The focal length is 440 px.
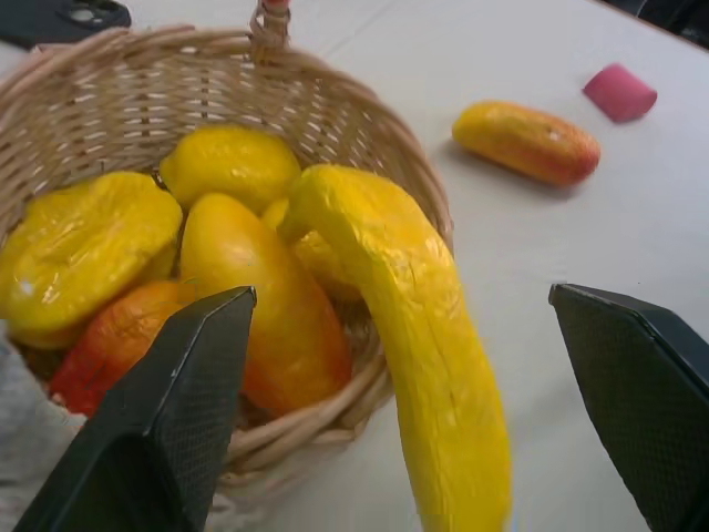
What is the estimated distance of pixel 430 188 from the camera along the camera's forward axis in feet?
0.65

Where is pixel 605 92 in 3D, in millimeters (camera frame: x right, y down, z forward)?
(255, -177, 439)

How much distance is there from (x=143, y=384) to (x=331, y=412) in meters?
0.09

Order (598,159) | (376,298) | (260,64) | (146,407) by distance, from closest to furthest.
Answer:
(146,407), (376,298), (260,64), (598,159)

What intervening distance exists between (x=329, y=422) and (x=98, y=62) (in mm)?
201

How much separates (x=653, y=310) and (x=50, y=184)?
0.25 m

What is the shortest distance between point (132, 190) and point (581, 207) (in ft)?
1.07

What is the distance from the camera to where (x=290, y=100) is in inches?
9.82

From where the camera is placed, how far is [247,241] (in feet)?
0.56

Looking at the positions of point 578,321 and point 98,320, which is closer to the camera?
point 578,321

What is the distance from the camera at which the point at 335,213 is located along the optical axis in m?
0.15

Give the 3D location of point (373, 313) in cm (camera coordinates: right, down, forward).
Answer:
(0.6, 1.4, 13.4)

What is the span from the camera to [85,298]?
0.17 m

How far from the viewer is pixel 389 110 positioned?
22.2 centimetres

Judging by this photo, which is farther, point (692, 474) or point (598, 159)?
point (598, 159)

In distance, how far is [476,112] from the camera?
13.59 inches

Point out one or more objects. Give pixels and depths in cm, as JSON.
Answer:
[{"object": "small pink block", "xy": [620, 92], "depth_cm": 43.0}]

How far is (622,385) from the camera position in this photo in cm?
7.5
